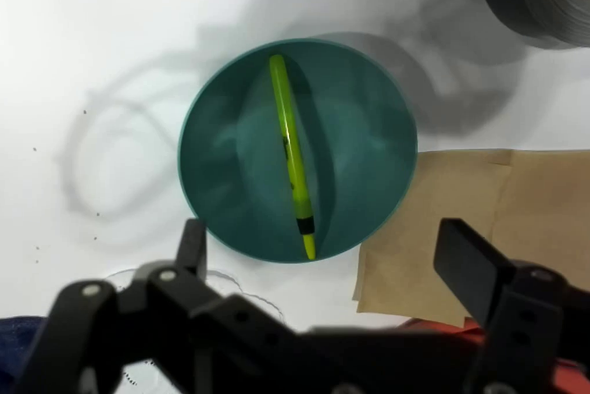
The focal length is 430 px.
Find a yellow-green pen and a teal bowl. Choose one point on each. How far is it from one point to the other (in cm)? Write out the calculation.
Yellow-green pen: pixel (279, 74), depth ≈ 32.0 cm
Teal bowl: pixel (354, 118), depth ≈ 35.6 cm
Difference across the image ≈ 7.1 cm
Depth difference = 35.6 − 32.0 = 3.6 cm
Total distance = √(difference across the image² + depth difference²) = √(7.1² + 3.6²) = 8.0 cm
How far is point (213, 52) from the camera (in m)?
0.332
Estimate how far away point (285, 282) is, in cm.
43.5
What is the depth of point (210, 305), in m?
0.096
